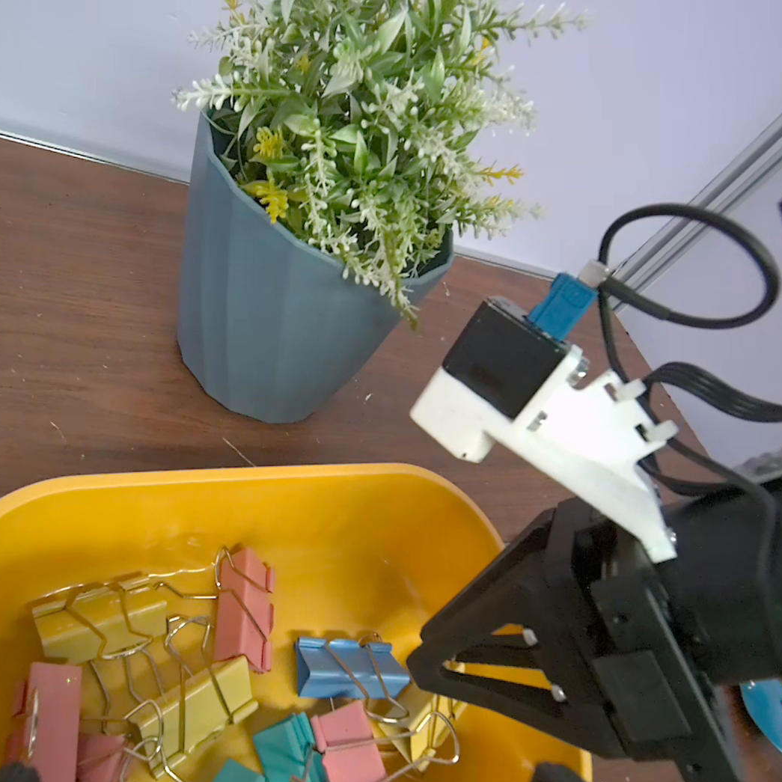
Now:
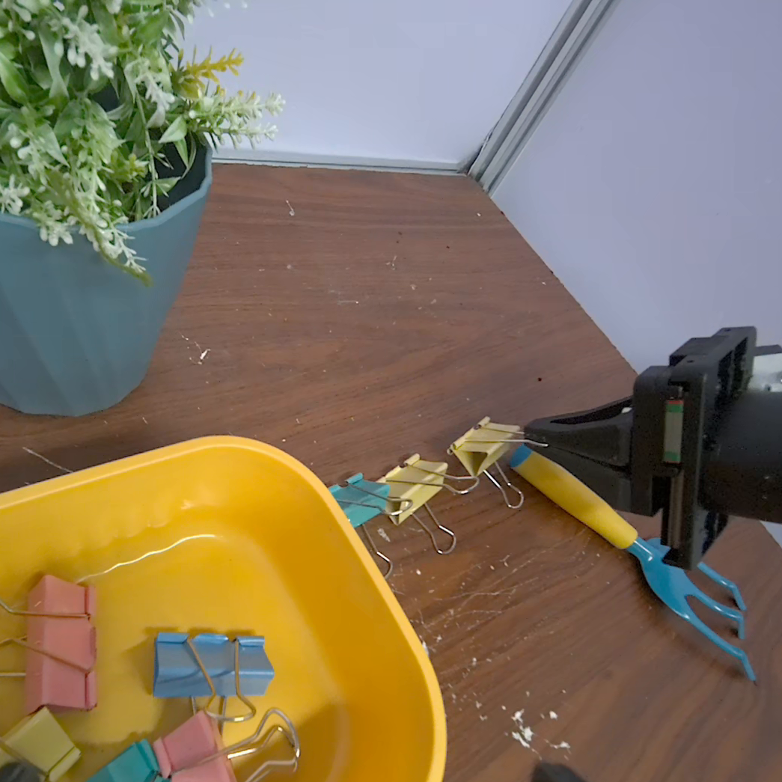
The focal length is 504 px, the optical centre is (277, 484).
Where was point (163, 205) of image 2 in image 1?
[421, 270]
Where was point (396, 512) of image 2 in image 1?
hidden
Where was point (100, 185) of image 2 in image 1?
[410, 246]
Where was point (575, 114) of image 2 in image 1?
[715, 258]
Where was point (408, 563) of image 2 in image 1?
hidden
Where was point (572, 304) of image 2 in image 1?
[687, 429]
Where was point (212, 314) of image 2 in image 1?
[375, 363]
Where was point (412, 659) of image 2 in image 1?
hidden
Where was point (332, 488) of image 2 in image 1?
hidden
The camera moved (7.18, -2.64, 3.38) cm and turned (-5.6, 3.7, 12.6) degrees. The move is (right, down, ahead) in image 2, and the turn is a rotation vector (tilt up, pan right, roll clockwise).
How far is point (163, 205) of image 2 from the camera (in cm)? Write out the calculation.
In image 1: (421, 270)
Lens distortion: small, but non-square pixels can throw off triangulation
Depth by eye ≈ 20.1 cm
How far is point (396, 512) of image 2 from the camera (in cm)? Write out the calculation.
In image 1: hidden, so can't triangulate
Depth by eye ≈ 31.3 cm
